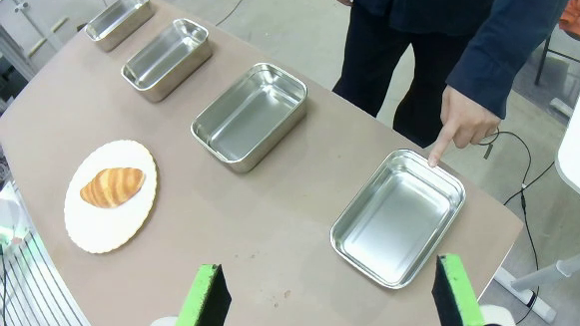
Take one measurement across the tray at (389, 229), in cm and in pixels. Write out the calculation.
Real span ≈ 13.7 cm
Edges: (360, 191), (436, 244)
Span in pixels = sqrt((436 - 360)^2 + (244 - 191)^2) = 93 px
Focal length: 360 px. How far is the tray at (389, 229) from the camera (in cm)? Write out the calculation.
Distance from the camera = focal length * real span / span in pixels = 360 * 13.7 / 93 = 53.0 cm
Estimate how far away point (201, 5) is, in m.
2.187
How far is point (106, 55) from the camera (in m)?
0.761
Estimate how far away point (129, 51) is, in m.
0.751
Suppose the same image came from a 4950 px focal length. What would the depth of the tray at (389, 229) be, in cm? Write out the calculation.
Distance from the camera = focal length * real span / span in pixels = 4950 * 13.7 / 93 = 729.2 cm
